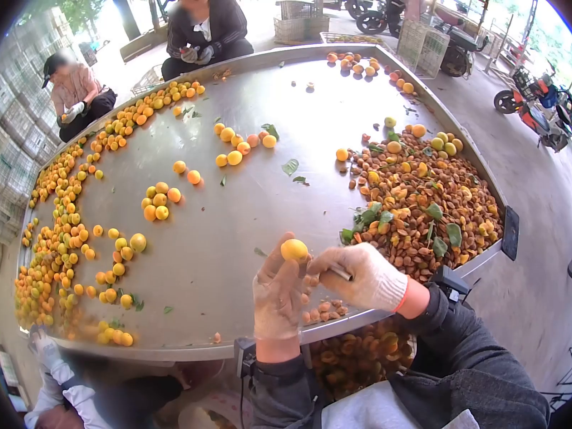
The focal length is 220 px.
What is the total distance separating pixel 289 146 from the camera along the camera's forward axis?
1.993ft

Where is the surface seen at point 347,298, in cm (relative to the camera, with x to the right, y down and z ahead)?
(7.7, 10.5, 25.5)

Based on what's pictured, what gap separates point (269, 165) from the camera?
593 mm

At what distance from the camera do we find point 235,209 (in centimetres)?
55.2

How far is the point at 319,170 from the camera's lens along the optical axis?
1.859 feet

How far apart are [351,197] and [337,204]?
44mm

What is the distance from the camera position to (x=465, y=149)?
594 millimetres

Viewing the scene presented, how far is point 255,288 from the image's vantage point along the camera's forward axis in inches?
11.48

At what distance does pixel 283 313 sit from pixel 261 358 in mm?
90

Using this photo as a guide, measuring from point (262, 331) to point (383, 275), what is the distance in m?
0.172

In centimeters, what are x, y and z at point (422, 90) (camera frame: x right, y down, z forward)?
(57.1, -52.6, 68.6)

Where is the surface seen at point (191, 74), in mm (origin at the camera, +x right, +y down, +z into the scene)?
(-438, -646, 795)

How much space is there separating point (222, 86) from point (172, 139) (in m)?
0.334

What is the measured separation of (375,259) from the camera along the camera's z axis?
0.253 meters

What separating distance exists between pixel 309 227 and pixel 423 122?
1.997 feet

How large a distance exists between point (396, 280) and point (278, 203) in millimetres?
358

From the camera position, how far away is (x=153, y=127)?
722 mm

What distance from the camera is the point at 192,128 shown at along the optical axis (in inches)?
27.03
